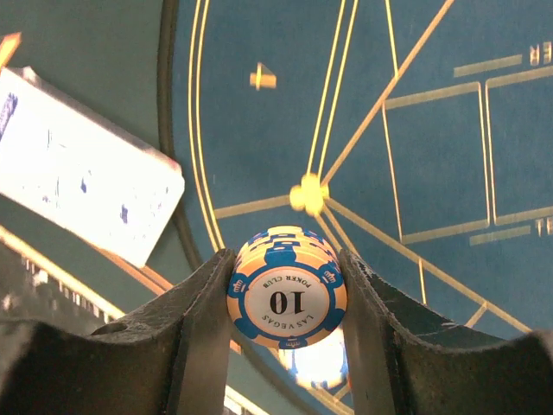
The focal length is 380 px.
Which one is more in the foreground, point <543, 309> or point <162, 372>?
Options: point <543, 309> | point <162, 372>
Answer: point <162, 372>
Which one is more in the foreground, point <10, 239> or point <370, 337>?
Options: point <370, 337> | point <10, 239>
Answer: point <370, 337>
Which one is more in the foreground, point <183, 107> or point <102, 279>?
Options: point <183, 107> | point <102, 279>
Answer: point <183, 107>
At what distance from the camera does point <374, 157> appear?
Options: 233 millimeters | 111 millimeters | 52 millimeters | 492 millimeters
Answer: 233 millimeters
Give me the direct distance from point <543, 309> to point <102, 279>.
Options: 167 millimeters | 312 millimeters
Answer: 312 millimeters
